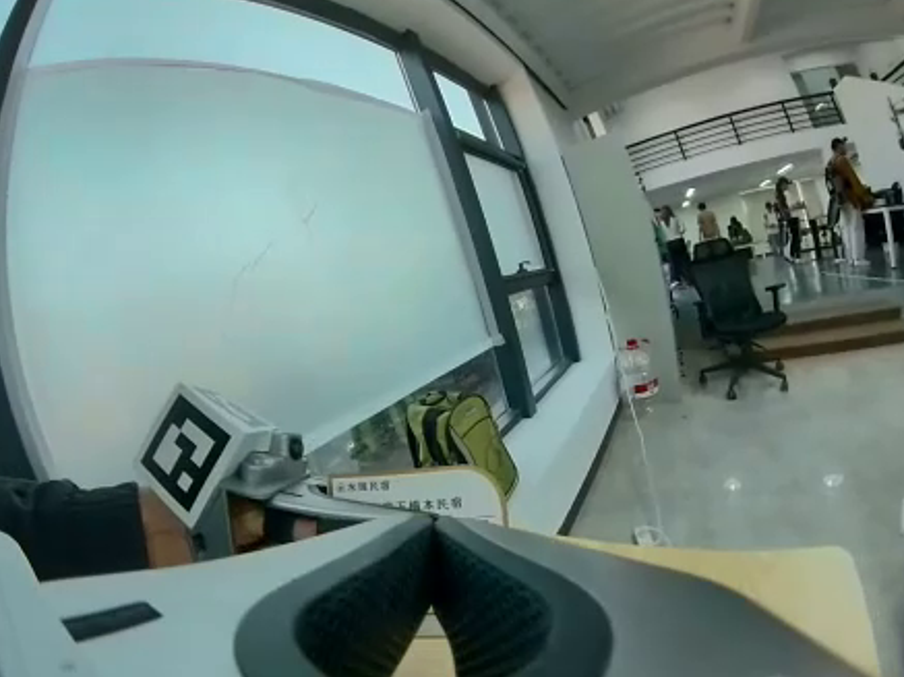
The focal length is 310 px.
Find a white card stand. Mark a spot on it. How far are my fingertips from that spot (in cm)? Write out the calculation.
Where the fingertips would meet: at (421, 510), depth ~ 10.7 cm
White card stand: at (427, 491), depth ~ 18.7 cm
Forward = object depth - fingertip depth = 18.7 - 10.7 = 8.0 cm
Right of the fingertips ~ -0.1 cm
Down from the fingertips ~ 2.7 cm
Straight-line distance = sqrt(forward**2 + right**2 + down**2) = sqrt(8.0**2 + (-0.1)**2 + 2.7**2) = 8.4 cm
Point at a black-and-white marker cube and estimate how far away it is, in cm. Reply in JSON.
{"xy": [189, 452], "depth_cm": 15.1}
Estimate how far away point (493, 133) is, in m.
1.98
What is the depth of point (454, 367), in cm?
127.4
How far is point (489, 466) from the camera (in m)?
0.90
